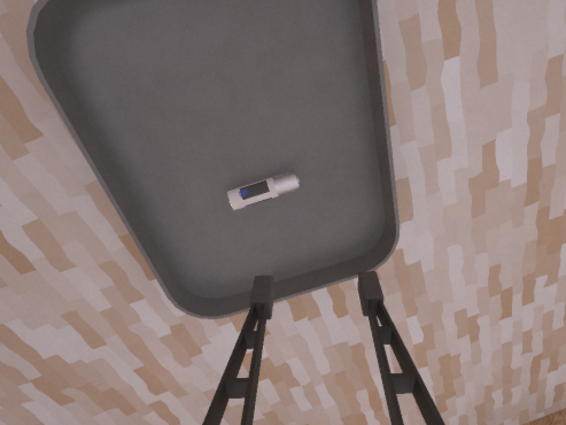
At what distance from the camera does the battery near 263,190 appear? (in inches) ~9.1 in
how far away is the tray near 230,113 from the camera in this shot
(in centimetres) ~22.1 cm
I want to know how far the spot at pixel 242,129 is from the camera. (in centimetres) ~22.7 cm
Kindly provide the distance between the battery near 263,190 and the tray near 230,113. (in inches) ~2.1 in
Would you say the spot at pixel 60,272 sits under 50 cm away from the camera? yes
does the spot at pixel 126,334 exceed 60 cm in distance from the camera no
